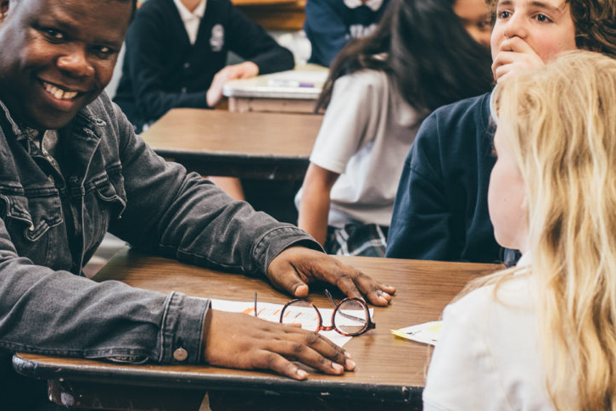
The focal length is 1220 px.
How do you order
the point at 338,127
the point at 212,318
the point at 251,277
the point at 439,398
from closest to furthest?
the point at 439,398, the point at 212,318, the point at 251,277, the point at 338,127

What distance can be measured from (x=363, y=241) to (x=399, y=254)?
630 millimetres

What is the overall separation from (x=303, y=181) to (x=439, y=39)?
0.69m

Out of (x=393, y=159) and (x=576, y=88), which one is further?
(x=393, y=159)

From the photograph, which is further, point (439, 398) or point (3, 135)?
point (3, 135)

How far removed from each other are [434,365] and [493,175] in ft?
0.85

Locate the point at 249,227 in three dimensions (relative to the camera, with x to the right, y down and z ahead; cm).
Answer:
(-9, 3, 195)

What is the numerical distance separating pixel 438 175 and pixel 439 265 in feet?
0.83

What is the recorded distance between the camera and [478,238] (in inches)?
88.4

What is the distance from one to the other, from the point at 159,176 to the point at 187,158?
121cm

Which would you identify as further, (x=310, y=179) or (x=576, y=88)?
(x=310, y=179)

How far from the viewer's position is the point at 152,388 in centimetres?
147

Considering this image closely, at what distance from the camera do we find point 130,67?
4.74 meters

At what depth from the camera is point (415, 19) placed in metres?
2.80

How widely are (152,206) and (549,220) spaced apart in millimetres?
880

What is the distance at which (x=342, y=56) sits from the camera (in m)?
2.93

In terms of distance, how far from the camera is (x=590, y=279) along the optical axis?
1.24m

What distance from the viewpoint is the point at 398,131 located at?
2892 millimetres

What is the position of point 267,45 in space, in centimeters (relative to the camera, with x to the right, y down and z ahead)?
(-17, -67, 508)

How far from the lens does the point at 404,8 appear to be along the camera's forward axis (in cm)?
282

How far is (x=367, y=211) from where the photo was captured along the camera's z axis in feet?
9.78

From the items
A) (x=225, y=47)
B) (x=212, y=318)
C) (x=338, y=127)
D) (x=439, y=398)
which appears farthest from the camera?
(x=225, y=47)

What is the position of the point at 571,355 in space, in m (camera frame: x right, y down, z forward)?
(0.25, 0.14, 1.22)
